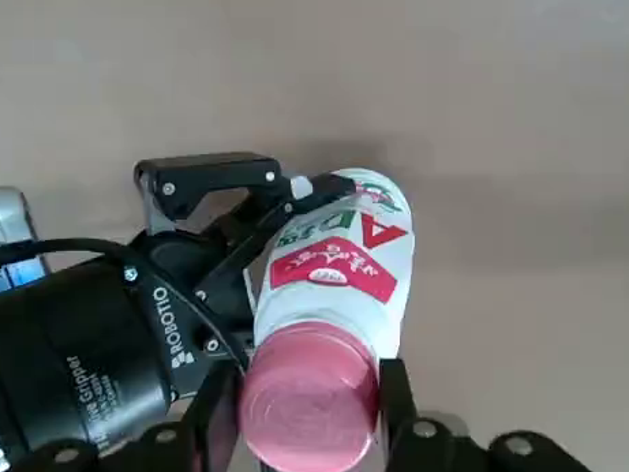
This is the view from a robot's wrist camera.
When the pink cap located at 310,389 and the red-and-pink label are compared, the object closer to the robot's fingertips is the pink cap.
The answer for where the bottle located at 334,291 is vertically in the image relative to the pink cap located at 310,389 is up.
